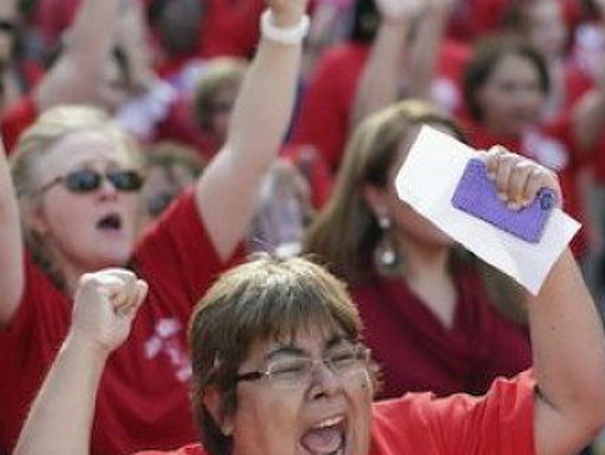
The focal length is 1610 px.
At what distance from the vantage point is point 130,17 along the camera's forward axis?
753 cm

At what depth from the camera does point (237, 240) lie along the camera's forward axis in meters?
4.05

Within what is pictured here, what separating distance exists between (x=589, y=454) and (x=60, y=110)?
2629 mm

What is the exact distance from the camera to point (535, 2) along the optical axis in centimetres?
929

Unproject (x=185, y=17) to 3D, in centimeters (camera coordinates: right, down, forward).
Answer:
(-56, -101, 784)

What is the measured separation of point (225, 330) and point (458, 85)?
475cm

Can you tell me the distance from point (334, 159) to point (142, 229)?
6.85 feet

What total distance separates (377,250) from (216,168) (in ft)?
1.98

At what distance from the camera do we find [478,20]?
33.4 feet

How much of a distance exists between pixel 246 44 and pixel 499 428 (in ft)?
18.8

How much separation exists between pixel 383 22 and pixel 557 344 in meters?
3.16

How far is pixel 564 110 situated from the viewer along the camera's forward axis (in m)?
8.71

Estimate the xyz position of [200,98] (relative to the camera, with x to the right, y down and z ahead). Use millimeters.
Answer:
(-396, -502, 6328)

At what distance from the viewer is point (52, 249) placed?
409cm

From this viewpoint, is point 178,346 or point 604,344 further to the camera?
point 178,346

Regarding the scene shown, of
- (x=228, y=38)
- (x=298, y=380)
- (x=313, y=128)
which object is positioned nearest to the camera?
(x=298, y=380)

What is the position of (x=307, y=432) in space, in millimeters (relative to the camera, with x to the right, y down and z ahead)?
(10, 365, 2875)

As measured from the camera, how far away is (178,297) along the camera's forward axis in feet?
13.1

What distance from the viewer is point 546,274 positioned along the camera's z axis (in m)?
2.93

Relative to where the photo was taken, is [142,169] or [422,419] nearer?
[422,419]

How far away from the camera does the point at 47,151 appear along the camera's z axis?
4145 millimetres

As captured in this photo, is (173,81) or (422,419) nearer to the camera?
(422,419)

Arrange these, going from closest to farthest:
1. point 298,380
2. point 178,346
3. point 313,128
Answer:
point 298,380 → point 178,346 → point 313,128
